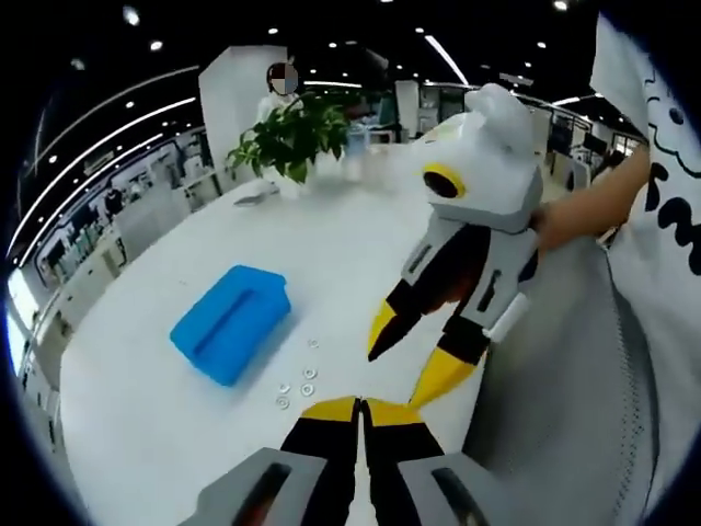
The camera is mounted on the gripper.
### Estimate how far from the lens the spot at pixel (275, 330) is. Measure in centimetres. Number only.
30.9

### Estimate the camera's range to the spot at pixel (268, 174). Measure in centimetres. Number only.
69.6

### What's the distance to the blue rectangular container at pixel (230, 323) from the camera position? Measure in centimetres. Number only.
32.0

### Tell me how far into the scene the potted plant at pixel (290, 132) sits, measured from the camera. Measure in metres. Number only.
0.503

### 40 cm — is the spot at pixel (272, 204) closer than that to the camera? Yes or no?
no

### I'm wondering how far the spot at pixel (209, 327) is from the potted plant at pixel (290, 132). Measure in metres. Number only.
0.516

